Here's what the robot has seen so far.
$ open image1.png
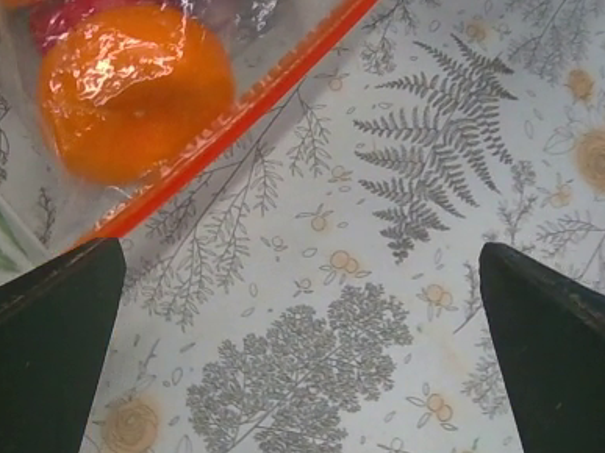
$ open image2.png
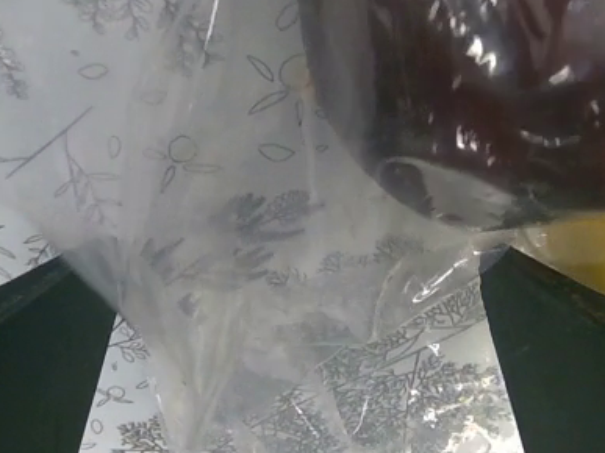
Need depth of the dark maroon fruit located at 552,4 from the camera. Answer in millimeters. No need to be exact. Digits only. 129
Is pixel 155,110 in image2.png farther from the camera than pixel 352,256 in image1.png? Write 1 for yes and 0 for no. 0
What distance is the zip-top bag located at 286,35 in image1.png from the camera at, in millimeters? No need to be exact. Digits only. 278
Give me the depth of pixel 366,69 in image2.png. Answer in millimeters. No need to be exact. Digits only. 142
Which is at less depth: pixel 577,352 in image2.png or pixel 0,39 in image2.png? pixel 577,352 in image2.png
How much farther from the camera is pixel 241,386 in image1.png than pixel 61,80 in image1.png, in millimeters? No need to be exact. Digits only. 96
